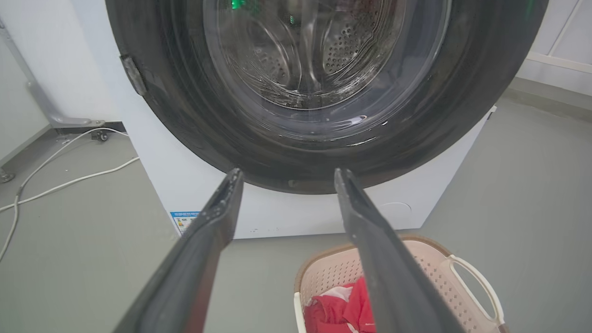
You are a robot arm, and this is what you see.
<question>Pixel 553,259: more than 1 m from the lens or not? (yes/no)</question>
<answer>No</answer>
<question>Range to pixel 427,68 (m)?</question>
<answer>Pixel 427,68 sits about 0.324 m away.</answer>
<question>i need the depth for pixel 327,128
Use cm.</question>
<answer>Around 40.3 cm.</answer>
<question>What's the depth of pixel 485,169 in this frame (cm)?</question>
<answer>It's about 82.8 cm away.</answer>
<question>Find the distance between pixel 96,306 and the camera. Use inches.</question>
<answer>It's 19.5 in away.</answer>
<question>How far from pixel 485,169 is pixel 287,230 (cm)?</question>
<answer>That's roughly 76.4 cm.</answer>
